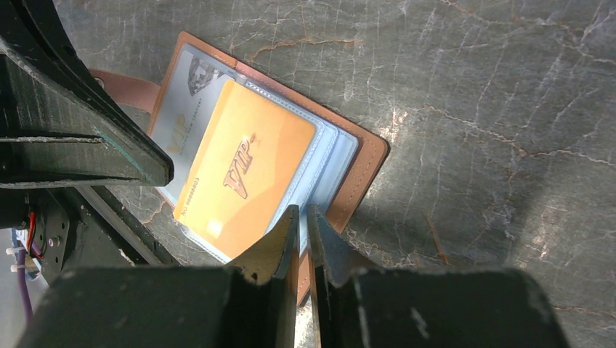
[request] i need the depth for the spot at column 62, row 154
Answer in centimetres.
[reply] 15.6 cm from the camera.
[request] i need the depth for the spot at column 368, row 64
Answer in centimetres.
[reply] 14.0 cm from the camera.
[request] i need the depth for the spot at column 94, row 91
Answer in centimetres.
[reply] 15.6 cm from the camera.
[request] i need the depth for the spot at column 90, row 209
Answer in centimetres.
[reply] 29.0 cm from the camera.
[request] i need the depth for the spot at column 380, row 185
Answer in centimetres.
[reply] 14.0 cm from the camera.
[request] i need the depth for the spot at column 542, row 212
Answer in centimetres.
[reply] 10.9 cm from the camera.
